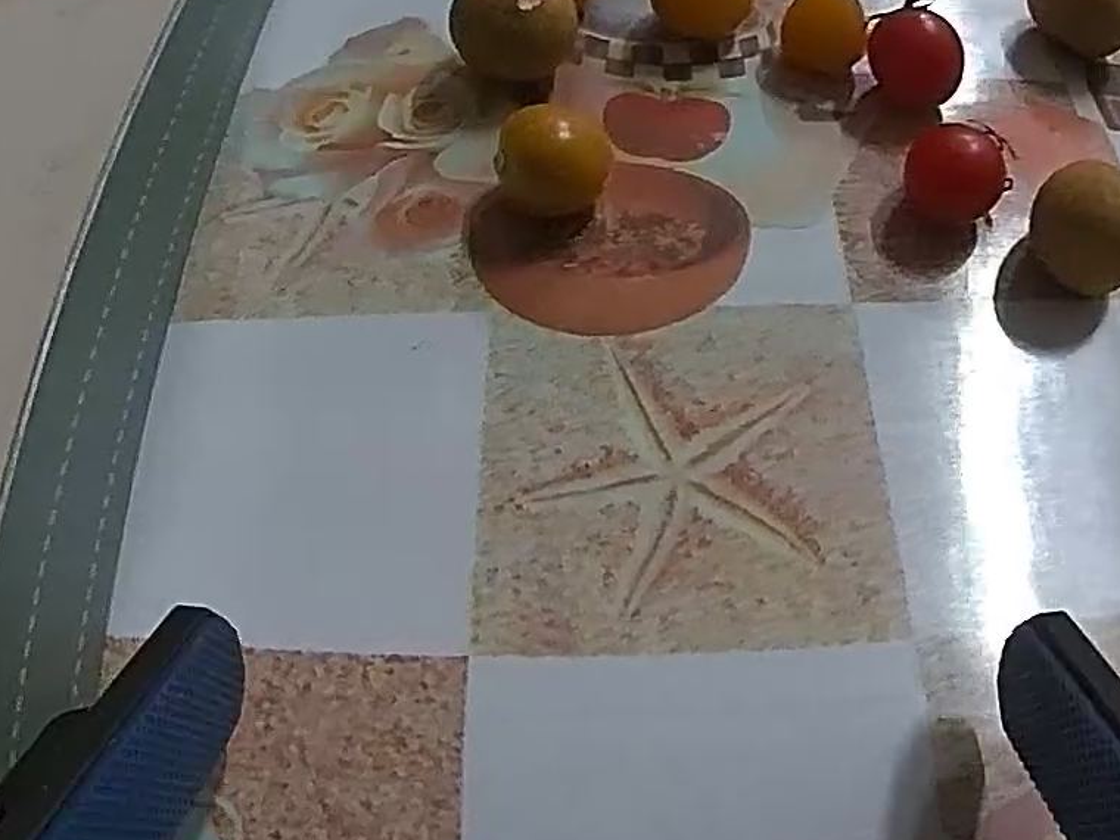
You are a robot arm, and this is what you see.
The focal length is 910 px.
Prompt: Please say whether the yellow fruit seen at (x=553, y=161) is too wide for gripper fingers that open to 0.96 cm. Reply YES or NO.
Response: YES.

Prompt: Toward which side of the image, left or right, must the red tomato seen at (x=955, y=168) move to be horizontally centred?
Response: Left.

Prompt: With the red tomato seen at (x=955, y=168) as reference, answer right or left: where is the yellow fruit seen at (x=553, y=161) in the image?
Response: Left.

